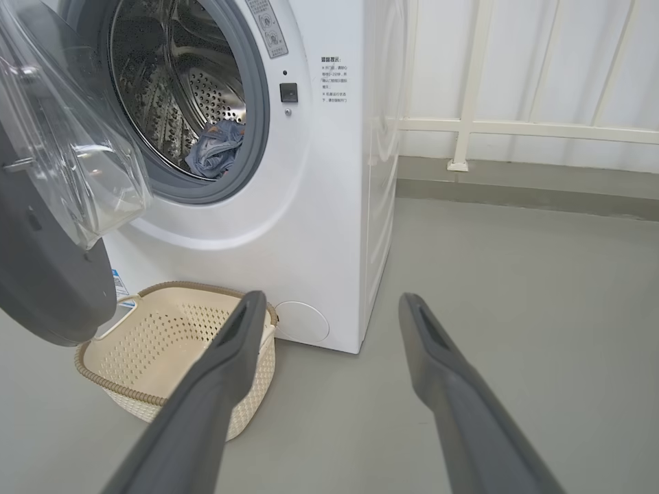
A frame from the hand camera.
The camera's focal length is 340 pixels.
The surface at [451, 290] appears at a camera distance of 76.1 cm.
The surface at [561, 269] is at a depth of 81.5 cm.
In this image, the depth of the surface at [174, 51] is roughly 66.3 cm.
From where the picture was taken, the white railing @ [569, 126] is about 100.0 cm away.
